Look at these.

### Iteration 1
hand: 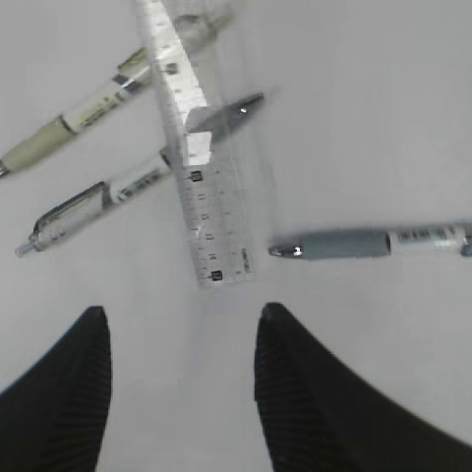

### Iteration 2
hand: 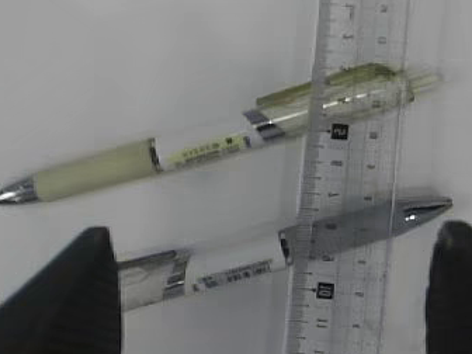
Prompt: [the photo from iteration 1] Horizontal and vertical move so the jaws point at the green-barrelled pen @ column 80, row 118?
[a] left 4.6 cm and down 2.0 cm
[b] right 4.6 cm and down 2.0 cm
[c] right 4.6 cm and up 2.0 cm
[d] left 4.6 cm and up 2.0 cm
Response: [d] left 4.6 cm and up 2.0 cm

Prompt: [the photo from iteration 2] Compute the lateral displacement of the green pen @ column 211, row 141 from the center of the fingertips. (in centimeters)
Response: Left 1.7 cm.


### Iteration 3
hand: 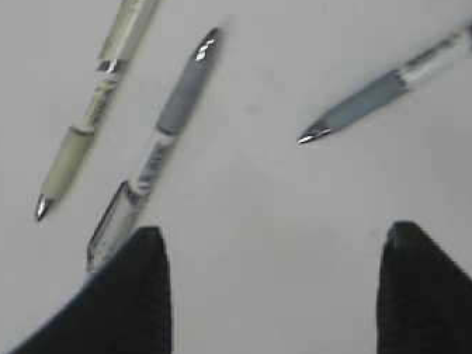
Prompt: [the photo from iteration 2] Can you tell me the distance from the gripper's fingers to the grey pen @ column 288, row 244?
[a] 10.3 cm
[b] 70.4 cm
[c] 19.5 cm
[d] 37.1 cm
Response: [a] 10.3 cm


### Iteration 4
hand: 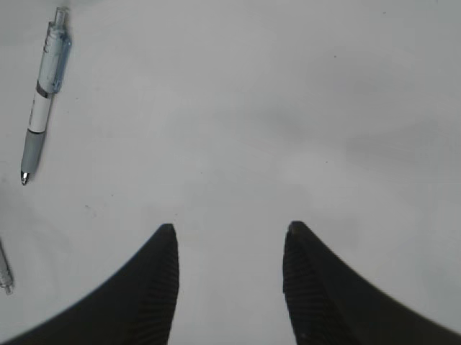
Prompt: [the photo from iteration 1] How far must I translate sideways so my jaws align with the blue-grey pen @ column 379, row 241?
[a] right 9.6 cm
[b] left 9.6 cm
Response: [a] right 9.6 cm

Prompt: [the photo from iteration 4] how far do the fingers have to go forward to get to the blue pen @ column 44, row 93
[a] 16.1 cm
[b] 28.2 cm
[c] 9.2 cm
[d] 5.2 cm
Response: [a] 16.1 cm

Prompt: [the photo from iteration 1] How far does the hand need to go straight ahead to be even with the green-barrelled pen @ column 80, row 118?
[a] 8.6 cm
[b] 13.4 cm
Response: [b] 13.4 cm

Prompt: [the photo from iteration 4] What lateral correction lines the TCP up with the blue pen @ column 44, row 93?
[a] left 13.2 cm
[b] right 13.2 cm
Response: [a] left 13.2 cm

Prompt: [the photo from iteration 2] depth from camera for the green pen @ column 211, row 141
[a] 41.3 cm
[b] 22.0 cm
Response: [b] 22.0 cm

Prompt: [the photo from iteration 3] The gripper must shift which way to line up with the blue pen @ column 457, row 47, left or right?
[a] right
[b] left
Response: [a] right

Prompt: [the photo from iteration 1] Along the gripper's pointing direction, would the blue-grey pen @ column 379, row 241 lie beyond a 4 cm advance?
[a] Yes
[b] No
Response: [a] Yes

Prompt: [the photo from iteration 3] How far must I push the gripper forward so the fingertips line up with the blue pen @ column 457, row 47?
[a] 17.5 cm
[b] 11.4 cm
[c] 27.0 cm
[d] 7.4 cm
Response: [a] 17.5 cm

